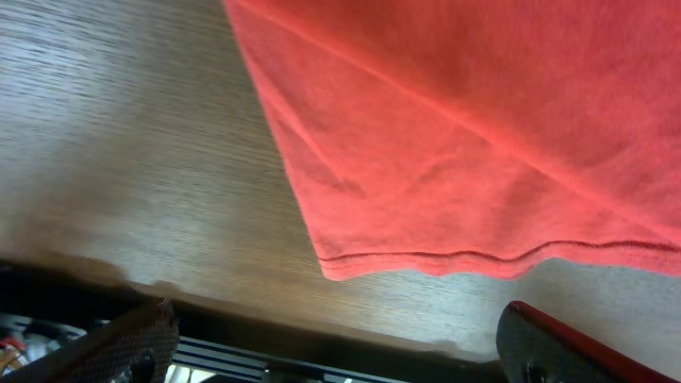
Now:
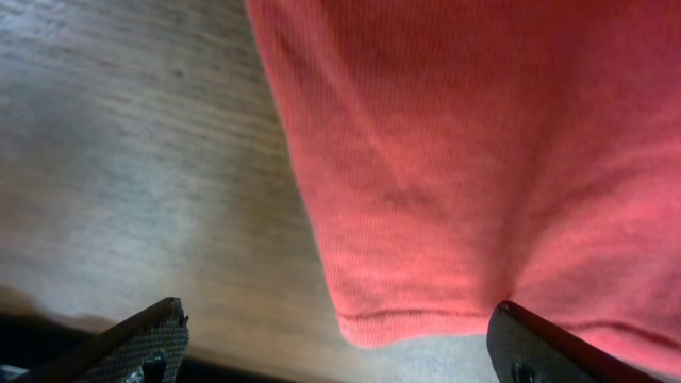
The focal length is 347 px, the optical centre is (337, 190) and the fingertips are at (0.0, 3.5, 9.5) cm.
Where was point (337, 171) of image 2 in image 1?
[308, 174]
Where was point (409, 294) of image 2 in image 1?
[358, 243]
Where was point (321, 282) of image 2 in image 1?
[309, 239]
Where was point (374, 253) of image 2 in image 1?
[334, 218]
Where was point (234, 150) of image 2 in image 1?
[259, 167]
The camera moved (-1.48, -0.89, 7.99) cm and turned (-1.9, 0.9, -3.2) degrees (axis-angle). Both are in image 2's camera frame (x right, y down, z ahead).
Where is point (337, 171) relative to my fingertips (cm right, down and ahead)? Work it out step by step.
Same point in image 1: (308, 174)
Lens distortion: small
Corrected for the turn = (308, 174) rotated by (1.9, -0.9, 3.2) degrees = (304, 161)
Parallax in x = 304 − 337 = -33 px
Pixels from centre = 304 − 337 = -33 px
Depth = (focal length × move right − pixels from centre × move ahead) / parallax = (347 × (-1.48) − (-33) × 7.99) / (-33) = (-513.56 − (-263.67)) / (-33) = -249.89 / (-33) = 7.6 cm
Right of the camera = (x − centre x) × depth / focal length = (337 − 337) × 7.6 / 347 = 0.0 cm
Down from the camera = (y − centre y) × depth / focal length = (171 − 190) × 7.6 / 347 = -0.4 cm
Offset = (right, down, depth) − fingertips = (0.0, -0.4, 7.6) − (0.0, 3.5, 9.5) = (0.0, -3.9, -1.9) cm
Would closing now pinch that exact spot? no
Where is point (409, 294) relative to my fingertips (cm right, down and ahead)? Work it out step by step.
Same point in image 1: (358, 243)
Lens distortion: small
Corrected for the turn = (358, 243) rotated by (1.9, -0.9, 3.2) degrees = (350, 232)
Parallax in y = 232 − 294 = -62 px
Pixels from centre = 232 − 190 = 42 px
Depth = (focal length × move down − pixels from centre × move ahead) / parallax = (347 × (-0.89) − 42 × 7.99) / (-62) = (-308.83 − 335.58) / (-62) = -644.41 / (-62) = 10.4 cm
Right of the camera = (x − centre x) × depth / focal length = (409 − 337) × 10.4 / 347 = 2.2 cm
Down from the camera = (y − centre y) × depth / focal length = (294 − 190) × 10.4 / 347 = 3.1 cm
Offset = (right, down, depth) − fingertips = (2.2, 3.1, 10.4) − (0.0, 3.5, 9.5) = (2.2, -0.4, 0.9) cm
Would closing now pinch that exact spot? maybe
